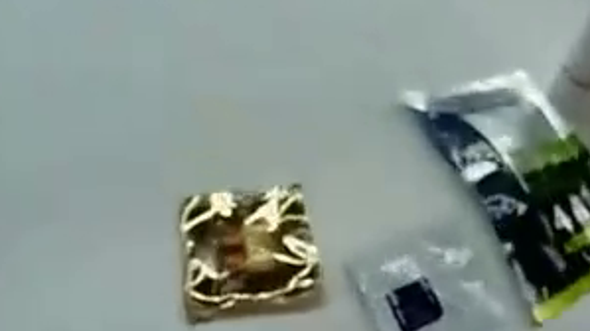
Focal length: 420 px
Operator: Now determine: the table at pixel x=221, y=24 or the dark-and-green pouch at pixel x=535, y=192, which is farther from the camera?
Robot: table
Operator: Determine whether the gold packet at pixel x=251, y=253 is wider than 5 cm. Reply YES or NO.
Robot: YES
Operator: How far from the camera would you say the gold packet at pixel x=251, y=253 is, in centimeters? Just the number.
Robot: 19.2
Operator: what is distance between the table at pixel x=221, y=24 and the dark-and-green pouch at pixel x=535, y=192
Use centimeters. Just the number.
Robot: 24.2
